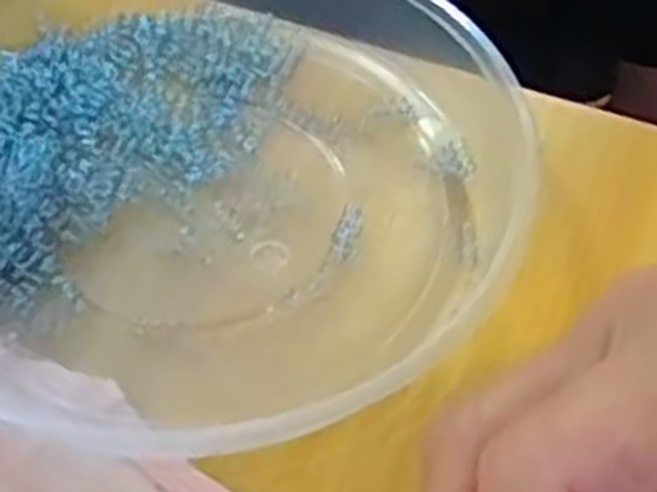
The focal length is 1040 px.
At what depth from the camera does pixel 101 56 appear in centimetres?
41.9

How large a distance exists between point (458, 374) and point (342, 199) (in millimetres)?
81

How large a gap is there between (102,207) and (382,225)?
0.100 m

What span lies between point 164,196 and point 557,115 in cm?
16.4

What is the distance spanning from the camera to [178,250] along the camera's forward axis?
370 mm

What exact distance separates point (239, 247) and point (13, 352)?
0.274 feet

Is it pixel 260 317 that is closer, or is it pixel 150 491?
pixel 150 491

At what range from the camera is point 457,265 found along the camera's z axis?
1.195 feet

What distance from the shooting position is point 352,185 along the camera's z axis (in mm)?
387

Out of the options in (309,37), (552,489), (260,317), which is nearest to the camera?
(552,489)

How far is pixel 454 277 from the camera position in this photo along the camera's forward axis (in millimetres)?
361

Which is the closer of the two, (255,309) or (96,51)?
(255,309)

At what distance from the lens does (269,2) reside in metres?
0.451

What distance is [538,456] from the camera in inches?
6.40

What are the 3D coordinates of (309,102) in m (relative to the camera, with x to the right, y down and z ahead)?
(-0.007, -0.058, 0.421)

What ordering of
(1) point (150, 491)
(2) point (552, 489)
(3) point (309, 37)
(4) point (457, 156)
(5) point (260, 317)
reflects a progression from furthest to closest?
(3) point (309, 37), (4) point (457, 156), (5) point (260, 317), (1) point (150, 491), (2) point (552, 489)

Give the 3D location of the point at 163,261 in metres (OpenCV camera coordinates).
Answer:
(-0.058, 0.006, 0.368)

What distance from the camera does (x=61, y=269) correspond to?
0.362m

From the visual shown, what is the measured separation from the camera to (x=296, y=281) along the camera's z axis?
362mm

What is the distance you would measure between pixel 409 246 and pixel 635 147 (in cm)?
11.8

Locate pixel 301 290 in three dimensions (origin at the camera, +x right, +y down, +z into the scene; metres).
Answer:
(-0.009, 0.015, 0.360)

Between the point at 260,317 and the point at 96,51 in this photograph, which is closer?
the point at 260,317
